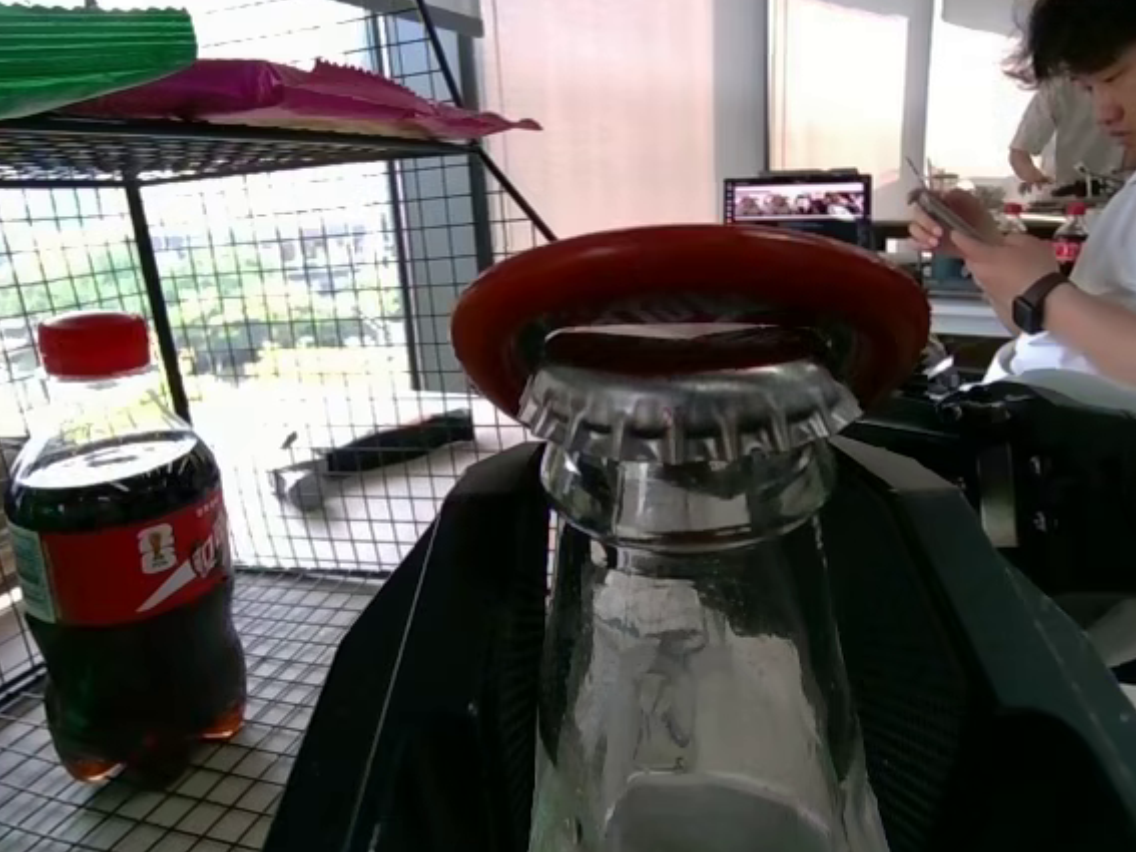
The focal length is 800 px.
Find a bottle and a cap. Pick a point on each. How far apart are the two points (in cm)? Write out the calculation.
Bottle: at (115, 506), depth: about 24.0 cm
Cap: at (89, 345), depth: about 23.7 cm
Difference across the image: about 4.9 cm
Depth difference = 24.0 - 23.7 = 0.3 cm
Distance = sqrt(difference across the image^2 + depth difference^2) = sqrt(4.9^2 + 0.3^2) = 4.9 cm
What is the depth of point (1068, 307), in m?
0.877
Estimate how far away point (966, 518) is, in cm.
7.6
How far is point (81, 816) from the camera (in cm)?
25.3
